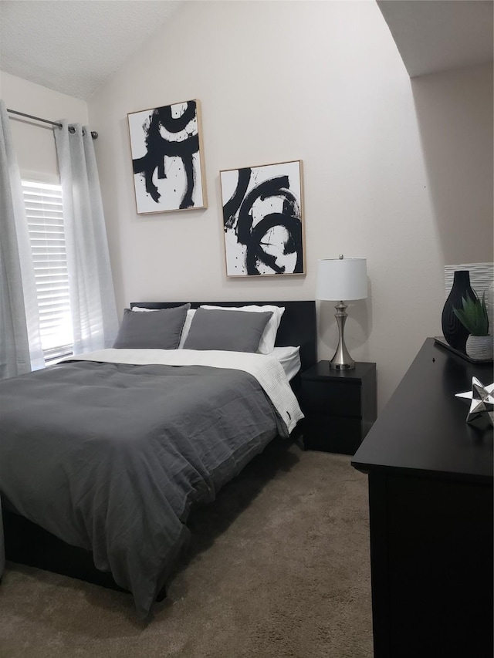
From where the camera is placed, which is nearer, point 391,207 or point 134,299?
point 391,207

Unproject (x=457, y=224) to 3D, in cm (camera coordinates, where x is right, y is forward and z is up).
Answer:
(132, 328, 66)

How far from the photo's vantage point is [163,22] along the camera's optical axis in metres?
4.00

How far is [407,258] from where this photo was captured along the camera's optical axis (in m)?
3.44

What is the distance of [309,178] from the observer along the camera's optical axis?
3.66 m

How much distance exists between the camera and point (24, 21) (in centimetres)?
344

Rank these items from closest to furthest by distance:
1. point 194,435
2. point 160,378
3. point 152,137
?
point 194,435, point 160,378, point 152,137

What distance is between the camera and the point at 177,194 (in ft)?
13.4

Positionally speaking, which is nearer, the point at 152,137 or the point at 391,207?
the point at 391,207

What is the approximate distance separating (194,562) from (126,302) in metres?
2.71

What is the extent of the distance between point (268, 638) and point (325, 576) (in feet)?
1.31

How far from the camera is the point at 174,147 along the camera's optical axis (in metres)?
4.06

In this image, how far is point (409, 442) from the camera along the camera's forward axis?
1241 mm

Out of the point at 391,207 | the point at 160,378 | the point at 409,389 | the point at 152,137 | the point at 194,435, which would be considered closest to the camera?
the point at 409,389

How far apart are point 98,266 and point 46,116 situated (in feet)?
3.96

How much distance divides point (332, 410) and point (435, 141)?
5.92 ft

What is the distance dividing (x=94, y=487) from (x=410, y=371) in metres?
1.28

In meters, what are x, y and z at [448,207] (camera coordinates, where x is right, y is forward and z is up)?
(1.26, 3.29, 0.76)

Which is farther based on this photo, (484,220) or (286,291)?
(286,291)

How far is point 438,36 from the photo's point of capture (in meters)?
2.46

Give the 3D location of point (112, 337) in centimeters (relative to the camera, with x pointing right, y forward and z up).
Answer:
(-114, 443, -7)

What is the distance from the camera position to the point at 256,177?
3773 mm

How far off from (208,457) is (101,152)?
3.15m
